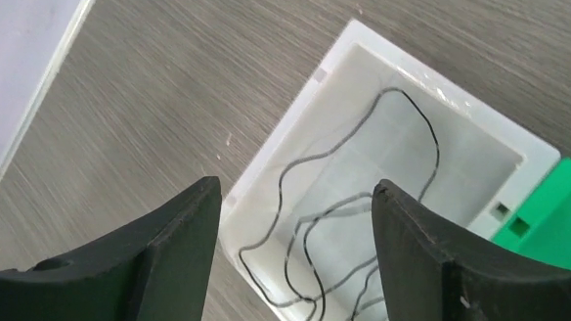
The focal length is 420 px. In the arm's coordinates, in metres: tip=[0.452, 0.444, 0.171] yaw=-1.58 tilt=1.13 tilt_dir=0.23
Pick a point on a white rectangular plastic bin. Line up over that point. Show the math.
White rectangular plastic bin: pixel (498, 160)
Where the gripper would land: (396, 203)
Error right in the image ≈ 0.065 m
Error up in the image ≈ 0.025 m
Image right, in the arm's axes = (cos(yaw), sin(yaw)) = (cos(-1.58), sin(-1.58)) = (-0.009, -1.000)
Image up, in the arm's axes = (-sin(yaw), cos(yaw)) = (1.000, -0.009)
Move = error right × image right + error up × image up = 0.065 × (-0.009, -1.000) + 0.025 × (1.000, -0.009) = (0.024, -0.065) m
Target = tip + move = (0.452, 0.444) + (0.024, -0.065) = (0.476, 0.379) m
Length of the move = √(0.024² + (-0.065)²) = 0.069 m
Lined up before moving (within 0.02 m)? 0.069 ≥ 0.02, so no
